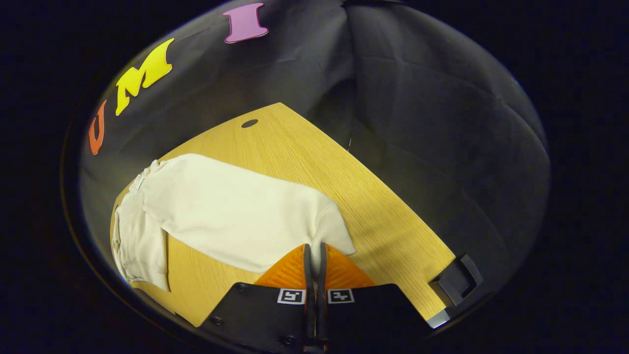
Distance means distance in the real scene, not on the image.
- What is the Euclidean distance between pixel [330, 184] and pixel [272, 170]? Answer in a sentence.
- The real-world distance between pixel [330, 184] and pixel [272, 170] is approximately 10.1 centimetres.
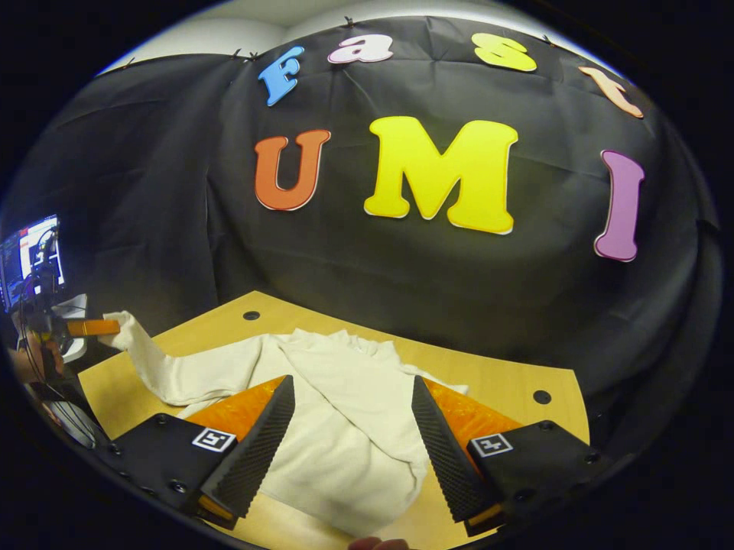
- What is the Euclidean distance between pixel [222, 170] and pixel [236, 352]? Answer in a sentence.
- The real-world distance between pixel [222, 170] and pixel [236, 352] is approximately 76.0 centimetres.
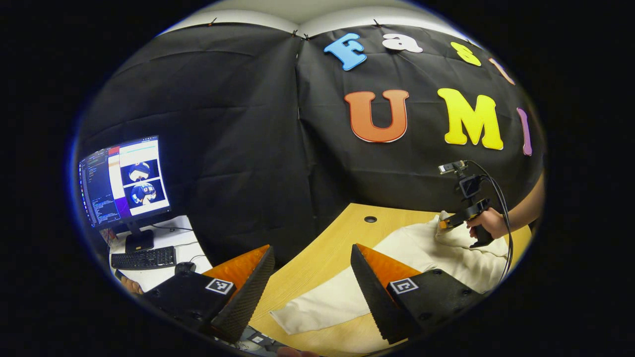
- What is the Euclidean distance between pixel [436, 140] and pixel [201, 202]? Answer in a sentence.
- The real-world distance between pixel [436, 140] and pixel [201, 202] is approximately 102.7 centimetres.
